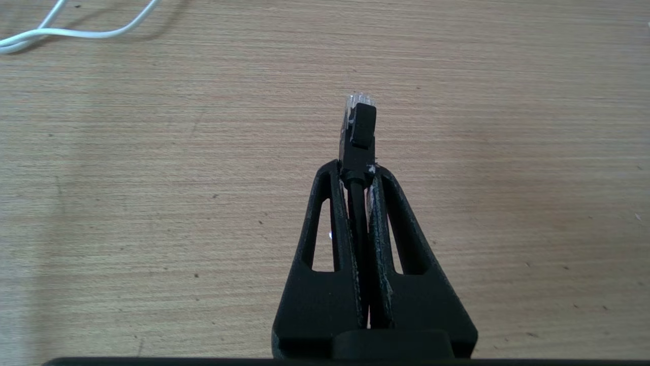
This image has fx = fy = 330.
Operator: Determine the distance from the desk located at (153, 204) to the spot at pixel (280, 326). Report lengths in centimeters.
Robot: 12.0 centimeters
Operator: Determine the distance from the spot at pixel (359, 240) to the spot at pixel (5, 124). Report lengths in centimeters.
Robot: 18.9 centimeters
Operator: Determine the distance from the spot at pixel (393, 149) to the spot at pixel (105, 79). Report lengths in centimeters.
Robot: 15.9 centimeters
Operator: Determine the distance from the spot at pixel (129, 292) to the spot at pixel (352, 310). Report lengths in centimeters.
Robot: 12.4 centimeters
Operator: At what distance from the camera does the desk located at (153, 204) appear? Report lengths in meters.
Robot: 0.158 meters
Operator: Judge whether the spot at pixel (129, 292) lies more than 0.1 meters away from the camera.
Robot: Yes
